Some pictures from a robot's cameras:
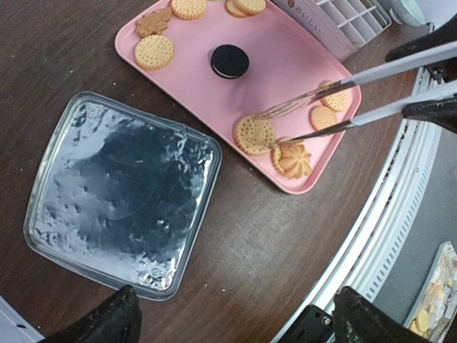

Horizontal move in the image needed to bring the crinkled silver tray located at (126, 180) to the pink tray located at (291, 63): right.
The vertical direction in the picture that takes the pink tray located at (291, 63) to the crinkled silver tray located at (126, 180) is down.
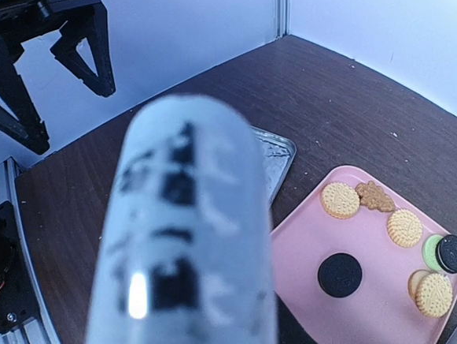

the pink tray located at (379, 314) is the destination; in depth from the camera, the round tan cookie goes closer
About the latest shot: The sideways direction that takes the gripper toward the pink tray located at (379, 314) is right.
